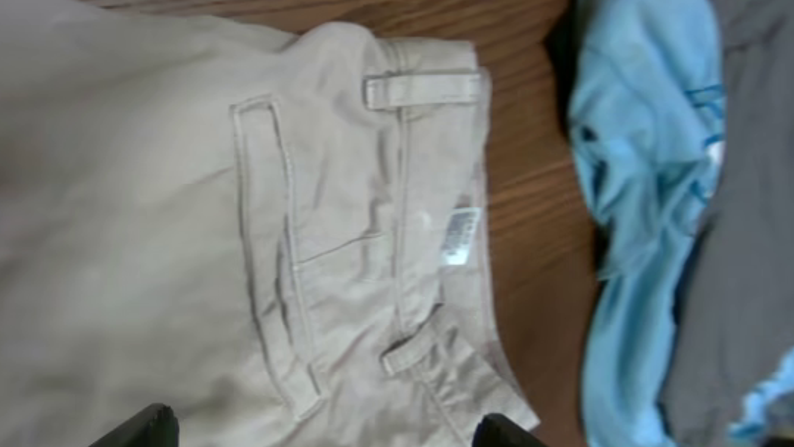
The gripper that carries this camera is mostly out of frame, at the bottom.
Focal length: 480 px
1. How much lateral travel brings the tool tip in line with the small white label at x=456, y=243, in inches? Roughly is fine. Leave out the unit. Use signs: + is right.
+3
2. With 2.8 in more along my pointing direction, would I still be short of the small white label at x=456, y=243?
yes
